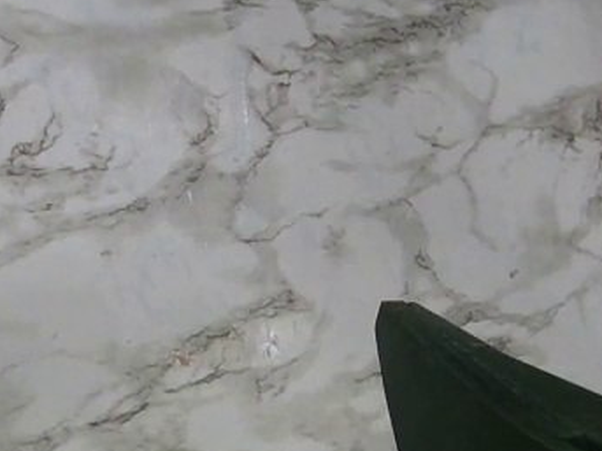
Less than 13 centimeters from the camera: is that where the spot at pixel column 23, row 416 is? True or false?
False

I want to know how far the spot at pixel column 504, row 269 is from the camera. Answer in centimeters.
Approximately 44.4 centimeters.

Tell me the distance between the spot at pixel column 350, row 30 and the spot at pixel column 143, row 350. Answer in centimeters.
About 20.7 centimeters.

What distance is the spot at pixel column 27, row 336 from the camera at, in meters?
Approximately 0.308 meters.

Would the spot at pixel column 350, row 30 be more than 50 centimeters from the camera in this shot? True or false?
False

